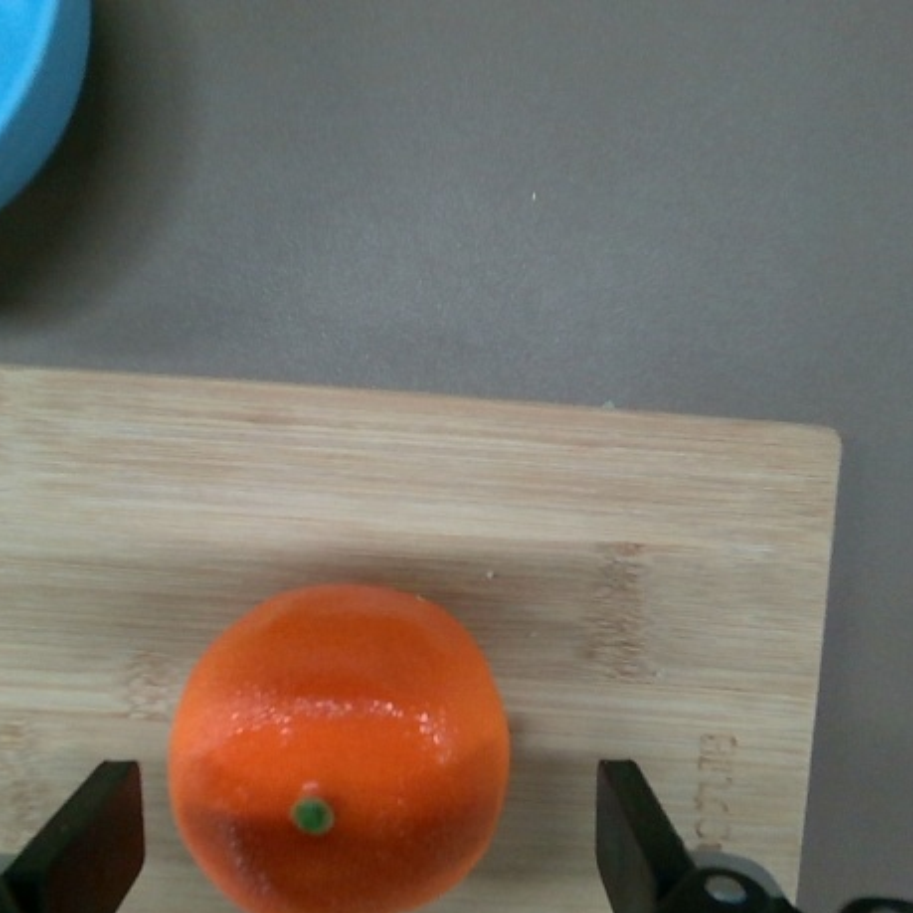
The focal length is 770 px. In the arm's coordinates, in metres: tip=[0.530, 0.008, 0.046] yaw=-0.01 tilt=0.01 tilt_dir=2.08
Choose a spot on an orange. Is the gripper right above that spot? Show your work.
Orange: pixel (339, 776)
Spot straight below the gripper: (371, 777)
Gap right in the picture ≈ -0.005 m
Gap up in the picture ≈ 0.008 m
Picture right, in the arm's axes = (cos(yaw), sin(yaw)) = (cos(-0.01), sin(-0.01)) = (1.000, -0.010)
Picture up, in the arm's axes = (-sin(yaw), cos(yaw)) = (0.010, 1.000)
Move = gap right × picture right + gap up × picture up = -0.005 × (1.000, -0.010) + 0.008 × (0.010, 1.000) = (-0.005, 0.008) m
New position = tip + move = (0.530, 0.008) + (-0.005, 0.008) = (0.525, 0.016) m
Length of the move = √((-0.005)² + 0.008²) = 0.009 m
Lined up (within 0.02 m)? 0.009 < 0.02, so yes
